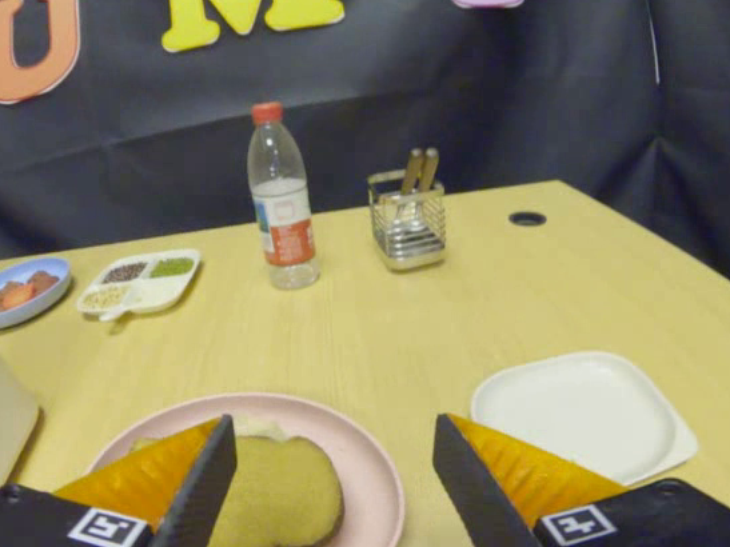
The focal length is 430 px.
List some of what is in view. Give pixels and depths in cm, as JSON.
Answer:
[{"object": "pink plate", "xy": [367, 534], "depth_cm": 19.8}, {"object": "metal utensil holder", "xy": [409, 220], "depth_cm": 50.3}, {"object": "white square tray", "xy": [581, 414], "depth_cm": 27.2}, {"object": "brown bread slice", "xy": [278, 498], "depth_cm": 20.2}, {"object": "white divided dish", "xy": [140, 282], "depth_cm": 51.5}, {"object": "wooden table", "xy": [414, 334], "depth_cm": 41.2}]

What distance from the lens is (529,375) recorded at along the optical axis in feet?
1.050

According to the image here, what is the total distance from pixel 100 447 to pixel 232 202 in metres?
0.631

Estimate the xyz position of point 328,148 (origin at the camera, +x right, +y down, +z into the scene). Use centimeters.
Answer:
(-6.8, -27.4, 79.5)

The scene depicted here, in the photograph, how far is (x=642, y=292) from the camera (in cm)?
41.3

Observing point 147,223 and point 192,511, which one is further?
point 147,223

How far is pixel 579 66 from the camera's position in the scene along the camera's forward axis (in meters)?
0.736

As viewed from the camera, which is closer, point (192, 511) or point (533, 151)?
point (192, 511)

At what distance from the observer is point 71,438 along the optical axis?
27.6 cm

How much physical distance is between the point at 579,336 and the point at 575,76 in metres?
0.712

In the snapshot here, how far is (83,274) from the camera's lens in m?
0.573

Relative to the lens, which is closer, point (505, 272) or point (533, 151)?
point (505, 272)

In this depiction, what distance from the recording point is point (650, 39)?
664mm

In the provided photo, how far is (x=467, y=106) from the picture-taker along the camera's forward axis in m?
0.791

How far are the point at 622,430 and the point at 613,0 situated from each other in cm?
96.2

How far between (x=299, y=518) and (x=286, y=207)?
0.347m

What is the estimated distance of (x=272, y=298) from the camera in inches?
19.41

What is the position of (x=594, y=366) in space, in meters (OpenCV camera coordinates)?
(0.188, 0.091, 0.310)
